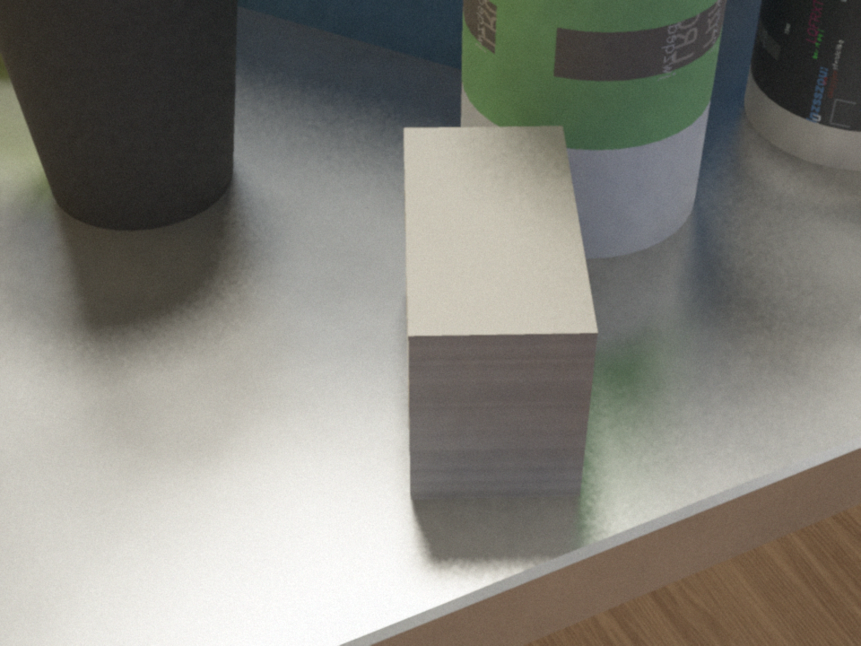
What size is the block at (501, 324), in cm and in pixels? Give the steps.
Real size ≈ 10.0 cm
Edge pixels: (498, 127), (505, 497)
Size in pixels = √((505 − 498)² + (497 − 127)²) = 370 px
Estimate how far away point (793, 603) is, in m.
1.49
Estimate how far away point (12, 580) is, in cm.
33.9
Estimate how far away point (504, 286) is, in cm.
33.3
